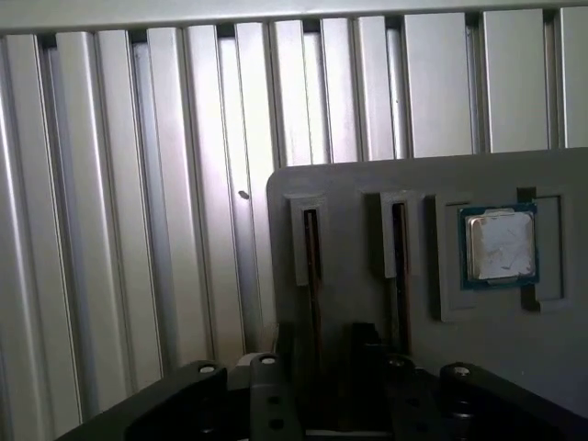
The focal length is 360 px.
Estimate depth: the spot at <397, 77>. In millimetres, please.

~173 millimetres

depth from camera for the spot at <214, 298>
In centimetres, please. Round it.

~17 centimetres

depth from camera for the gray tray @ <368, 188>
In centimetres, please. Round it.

~16 centimetres

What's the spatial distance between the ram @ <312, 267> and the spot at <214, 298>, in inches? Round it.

~2 inches

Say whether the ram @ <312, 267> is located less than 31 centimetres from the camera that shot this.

yes

